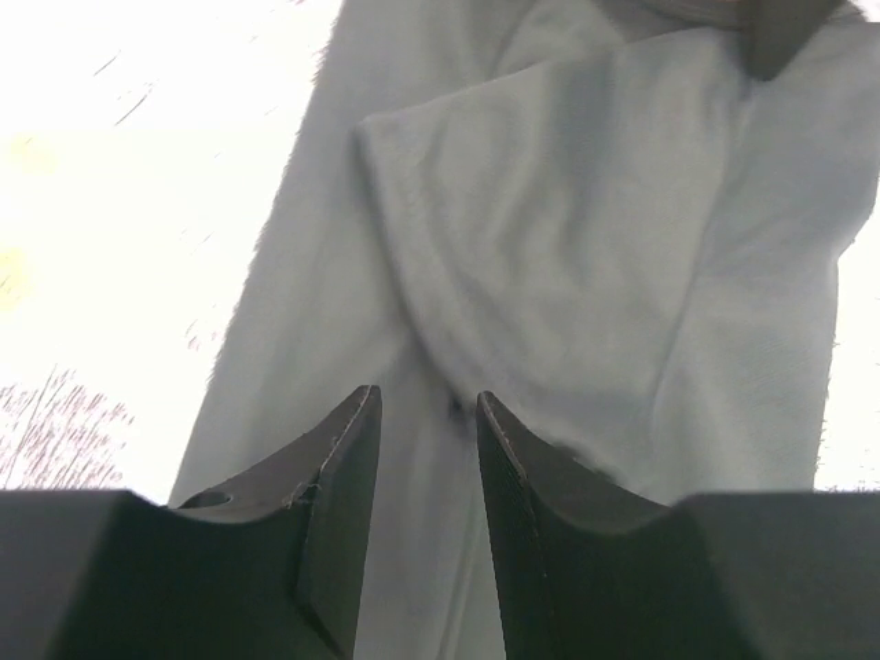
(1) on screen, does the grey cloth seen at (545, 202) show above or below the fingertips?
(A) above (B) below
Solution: A
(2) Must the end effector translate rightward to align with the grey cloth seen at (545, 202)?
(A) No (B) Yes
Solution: B
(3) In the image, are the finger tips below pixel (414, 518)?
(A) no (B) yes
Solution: A
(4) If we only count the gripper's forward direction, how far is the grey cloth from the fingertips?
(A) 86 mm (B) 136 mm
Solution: A
